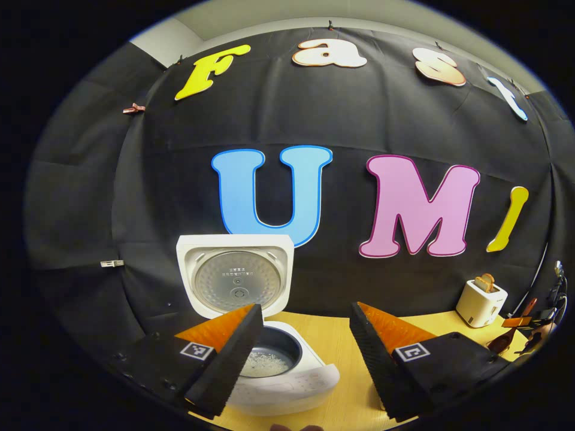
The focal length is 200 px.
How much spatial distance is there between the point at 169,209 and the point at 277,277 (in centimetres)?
48.4

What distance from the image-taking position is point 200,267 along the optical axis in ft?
1.167

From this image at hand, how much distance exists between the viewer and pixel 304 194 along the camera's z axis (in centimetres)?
48.8

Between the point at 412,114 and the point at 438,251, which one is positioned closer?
the point at 412,114

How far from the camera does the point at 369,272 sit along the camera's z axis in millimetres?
504

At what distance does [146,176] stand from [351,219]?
771 millimetres

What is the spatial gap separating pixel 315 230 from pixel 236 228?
0.755ft

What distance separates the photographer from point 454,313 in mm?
456

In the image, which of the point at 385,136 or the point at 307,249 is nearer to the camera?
the point at 385,136

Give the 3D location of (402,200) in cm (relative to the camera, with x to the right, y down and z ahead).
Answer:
(29.2, -4.5, 42.4)

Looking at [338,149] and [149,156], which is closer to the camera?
[338,149]

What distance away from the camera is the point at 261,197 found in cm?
52.0

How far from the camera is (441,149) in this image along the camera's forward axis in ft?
1.200

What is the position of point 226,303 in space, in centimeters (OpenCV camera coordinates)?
(-15.3, 23.8, 40.1)

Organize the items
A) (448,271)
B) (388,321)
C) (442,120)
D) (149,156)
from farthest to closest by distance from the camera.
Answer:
(149,156) → (448,271) → (442,120) → (388,321)

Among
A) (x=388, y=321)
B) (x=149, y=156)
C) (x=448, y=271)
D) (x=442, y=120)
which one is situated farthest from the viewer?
(x=149, y=156)

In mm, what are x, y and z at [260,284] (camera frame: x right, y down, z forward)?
(-66, 181, 417)

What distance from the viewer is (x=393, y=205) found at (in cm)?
43.4

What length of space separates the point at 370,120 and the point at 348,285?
1.802 ft

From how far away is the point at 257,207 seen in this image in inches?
20.82

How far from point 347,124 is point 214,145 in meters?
0.384

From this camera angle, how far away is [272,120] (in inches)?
18.56

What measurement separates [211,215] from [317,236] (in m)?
0.331
